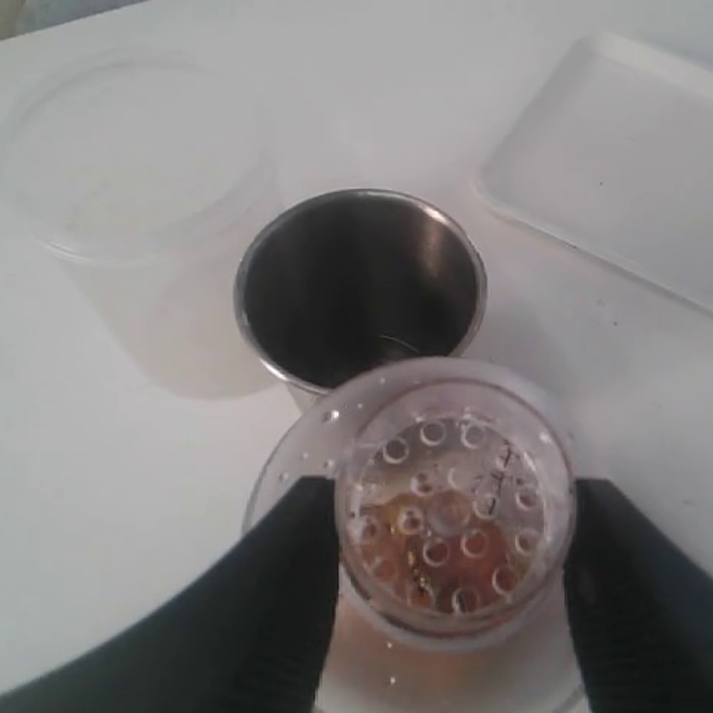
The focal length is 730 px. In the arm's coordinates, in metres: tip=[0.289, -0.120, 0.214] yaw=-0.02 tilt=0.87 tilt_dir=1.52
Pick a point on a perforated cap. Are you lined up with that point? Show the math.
Perforated cap: pixel (452, 507)
Going straight down, the gripper lands at: (421, 649)
Gap right in the picture ≈ -0.001 m
Gap up in the picture ≈ -0.002 m
Picture right, in the arm's axes = (cos(yaw), sin(yaw)) = (cos(-0.02), sin(-0.02)) = (1.000, -0.020)
Picture up, in the arm's axes = (-sin(yaw), cos(yaw)) = (0.020, 1.000)
Move = gap right · picture right + gap up · picture up = -0.001 · (1.000, -0.020) + (-0.002) · (0.020, 1.000) = (-0.001, -0.002) m
Target = tip + move = (0.289, -0.120) + (-0.001, -0.002) = (0.288, -0.122) m
Length of the move = √((-0.001)² + (-0.002)²) = 0.002 m
Lined up (within 0.02 m)? 0.002 < 0.02, so yes
